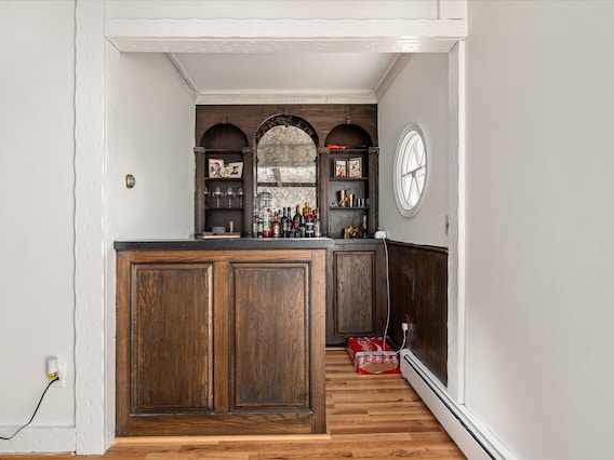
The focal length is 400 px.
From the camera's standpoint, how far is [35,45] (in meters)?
2.06

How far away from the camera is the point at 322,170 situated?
429 cm

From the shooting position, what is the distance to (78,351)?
2043mm

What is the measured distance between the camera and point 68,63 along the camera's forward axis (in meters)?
2.07

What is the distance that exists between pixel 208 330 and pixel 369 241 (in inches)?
89.1

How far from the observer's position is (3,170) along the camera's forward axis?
6.74ft

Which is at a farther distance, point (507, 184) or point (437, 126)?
point (437, 126)

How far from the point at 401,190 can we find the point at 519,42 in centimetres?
197

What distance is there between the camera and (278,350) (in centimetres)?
222

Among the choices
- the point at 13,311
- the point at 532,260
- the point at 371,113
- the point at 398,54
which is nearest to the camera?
the point at 532,260

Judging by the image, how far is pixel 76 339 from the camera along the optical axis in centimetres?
204

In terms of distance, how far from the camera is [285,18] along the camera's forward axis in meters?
2.13

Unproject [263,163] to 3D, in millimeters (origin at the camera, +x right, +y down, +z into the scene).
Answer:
(-492, -743, 4430)

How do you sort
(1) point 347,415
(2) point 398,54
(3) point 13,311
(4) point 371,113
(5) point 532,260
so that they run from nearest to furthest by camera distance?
(5) point 532,260 < (3) point 13,311 < (1) point 347,415 < (2) point 398,54 < (4) point 371,113

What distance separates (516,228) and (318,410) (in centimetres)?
141

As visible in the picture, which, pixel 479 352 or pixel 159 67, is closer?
pixel 479 352

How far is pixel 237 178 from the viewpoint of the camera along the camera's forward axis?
4.32 meters

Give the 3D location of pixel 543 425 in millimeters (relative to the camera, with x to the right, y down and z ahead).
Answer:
(901, 750, 1557)

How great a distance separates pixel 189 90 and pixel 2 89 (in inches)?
78.1

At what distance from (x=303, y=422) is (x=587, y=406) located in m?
1.39

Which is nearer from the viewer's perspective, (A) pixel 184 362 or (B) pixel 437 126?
(A) pixel 184 362

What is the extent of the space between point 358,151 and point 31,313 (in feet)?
10.9

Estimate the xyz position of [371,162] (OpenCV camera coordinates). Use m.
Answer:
(0.69, -0.73, 4.31)
